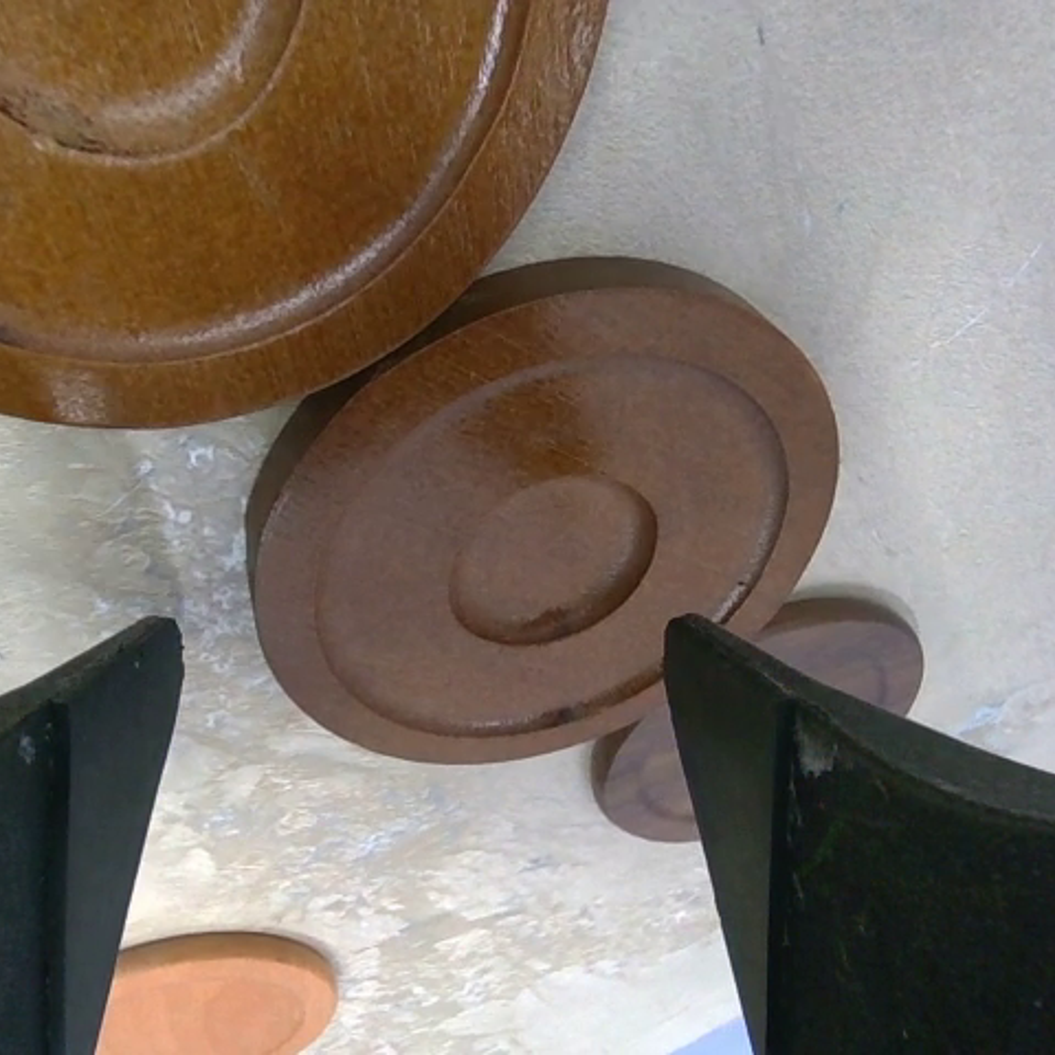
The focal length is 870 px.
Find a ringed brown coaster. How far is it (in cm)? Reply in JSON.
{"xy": [596, 460], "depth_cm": 14.5}
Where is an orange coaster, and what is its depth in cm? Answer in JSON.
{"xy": [201, 994], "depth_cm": 23.4}
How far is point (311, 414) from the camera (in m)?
0.129
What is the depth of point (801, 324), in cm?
14.8
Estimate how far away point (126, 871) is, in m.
0.123
